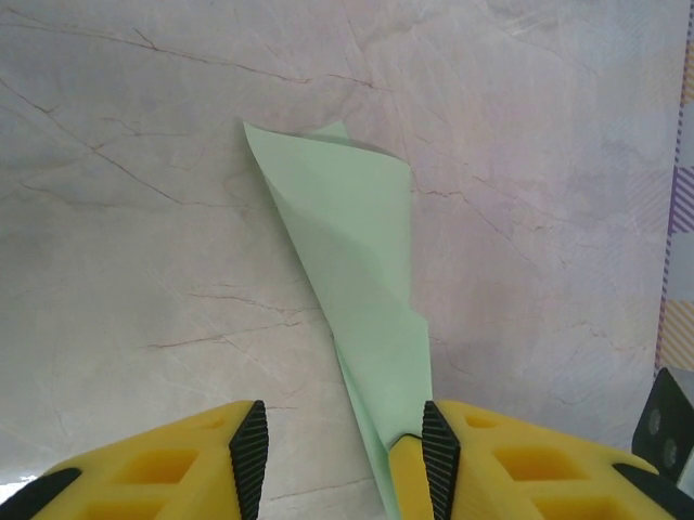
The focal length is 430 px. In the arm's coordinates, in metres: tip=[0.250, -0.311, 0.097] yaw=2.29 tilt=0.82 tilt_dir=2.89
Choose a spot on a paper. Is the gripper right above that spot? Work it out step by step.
Paper: pixel (358, 249)
Where the gripper would land: (197, 355)
Offset right in the picture: about 0.073 m
Offset up in the picture: about 0.037 m
Picture right, in the arm's axes = (cos(yaw), sin(yaw)) = (cos(2.29), sin(2.29)) = (-0.659, 0.752)
Picture up, in the arm's axes = (-sin(yaw), cos(yaw)) = (-0.752, -0.659)
Move = offset right * picture right + offset up * picture up = 0.073 * (-0.659, 0.752) + 0.037 * (-0.752, -0.659) = (-0.076, 0.031) m
New position = tip + move = (0.250, -0.311) + (-0.076, 0.031) = (0.174, -0.280) m
Length of the move = sqrt((-0.076)^2 + 0.031^2) = 0.082 m
Lined up (within 0.02 m)? 0.082 >= 0.02, so no
